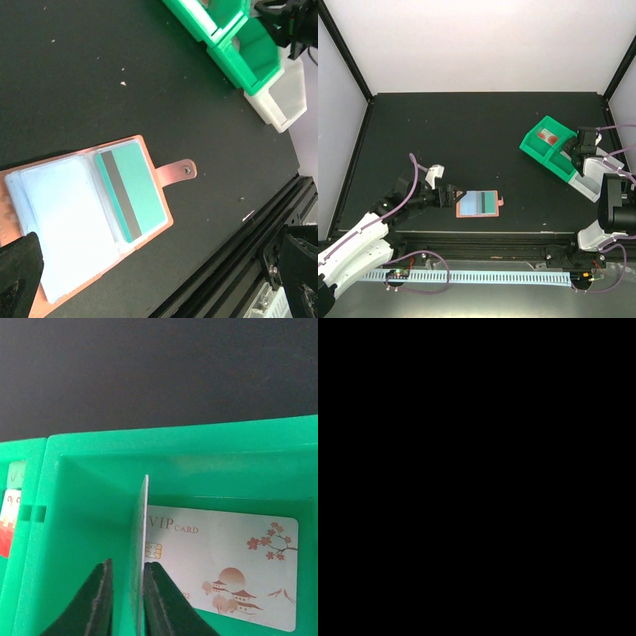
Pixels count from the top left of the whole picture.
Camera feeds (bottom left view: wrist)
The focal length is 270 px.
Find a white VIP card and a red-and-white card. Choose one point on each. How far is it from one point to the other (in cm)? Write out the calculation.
White VIP card: pixel (226, 572), depth ≈ 14.2 cm
Red-and-white card: pixel (6, 527), depth ≈ 21.6 cm
Offset across the image ≈ 14.9 cm
Depth offset = 21.6 - 14.2 = 7.4 cm
Total distance = √(offset across the image² + depth offset²) = √(14.9² + 7.4²) = 16.6 cm
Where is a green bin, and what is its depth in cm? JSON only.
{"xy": [178, 445], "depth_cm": 9.2}
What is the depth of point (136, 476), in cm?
12.9
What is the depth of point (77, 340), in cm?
24.6
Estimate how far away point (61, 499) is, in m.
0.113
